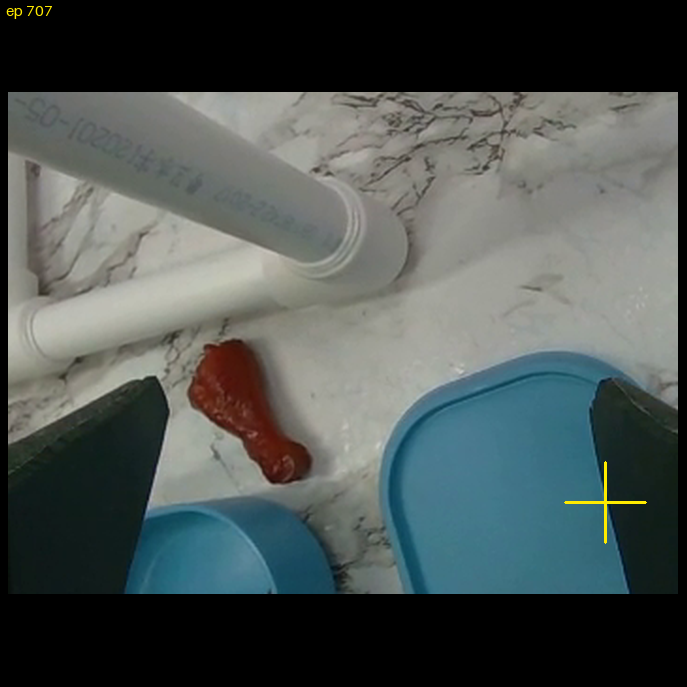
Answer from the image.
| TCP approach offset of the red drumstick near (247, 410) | 6.6 cm |
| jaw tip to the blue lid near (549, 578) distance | 12.1 cm |
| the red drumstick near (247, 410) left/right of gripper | left |
